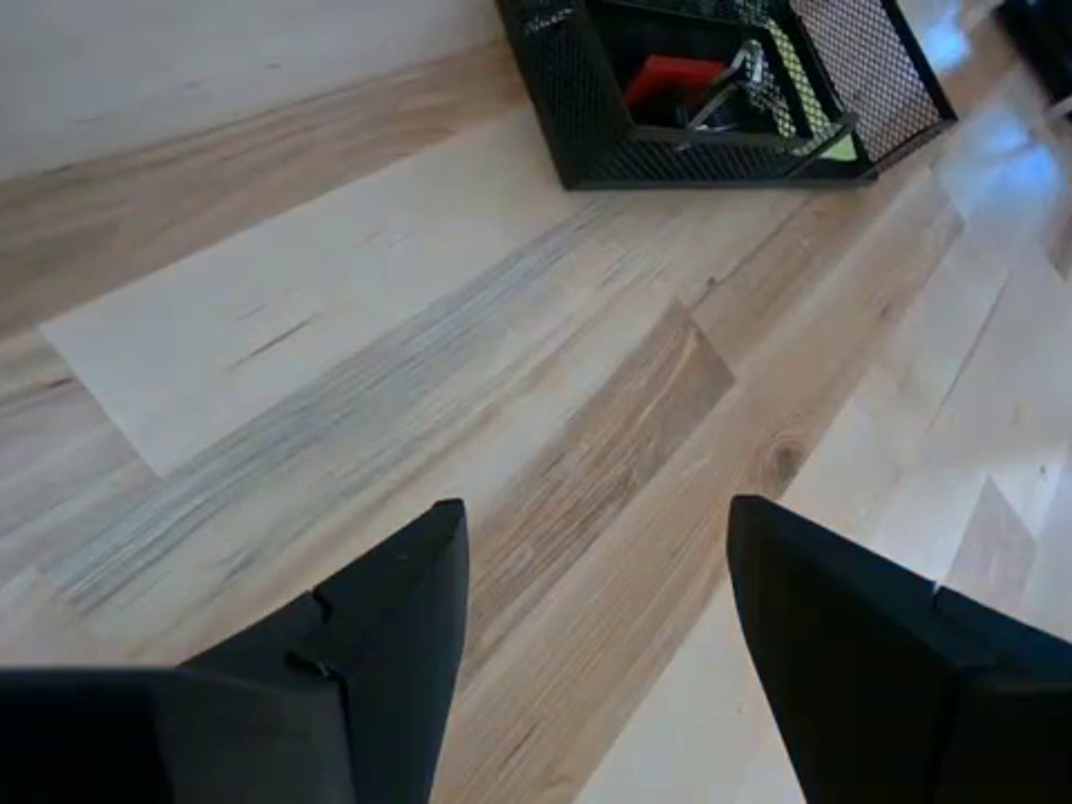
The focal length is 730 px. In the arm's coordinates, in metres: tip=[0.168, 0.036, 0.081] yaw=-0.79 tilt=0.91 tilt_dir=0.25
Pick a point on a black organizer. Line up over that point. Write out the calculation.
Black organizer: at (856, 101)
Going straight down, the gripper lands at: (374, 606)
Offset right in the image ≈ 0.250 m
Offset up in the image ≈ 0.292 m
Image right, in the arm's axes = (cos(yaw), sin(yaw)) = (cos(-0.79), sin(-0.79)) = (0.704, -0.710)
Image up, in the arm's axes = (-sin(yaw), cos(yaw)) = (0.710, 0.704)
Move = offset right · image right + offset up · image up = 0.250 · (0.704, -0.710) + 0.292 · (0.710, 0.704) = (0.383, 0.028) m
Goal = tip + move = (0.168, 0.036) + (0.383, 0.028) = (0.551, 0.064) m
Distance to move = √(0.383² + 0.028²) = 0.384 m
Lined up before the move (within 0.02 m)? 0.384 ≥ 0.02, so no
